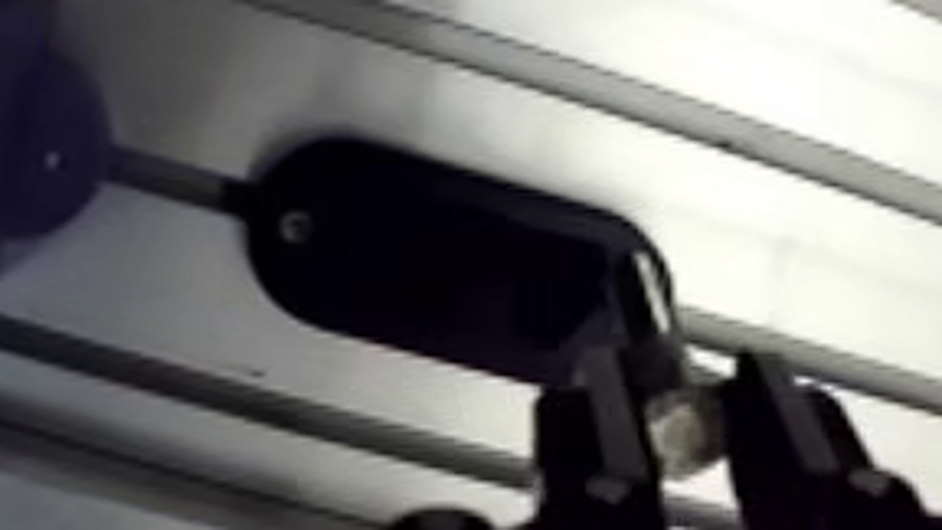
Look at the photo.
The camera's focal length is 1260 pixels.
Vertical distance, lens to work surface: 29.2cm
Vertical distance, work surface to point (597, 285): 1.8cm
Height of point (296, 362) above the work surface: 0.0cm
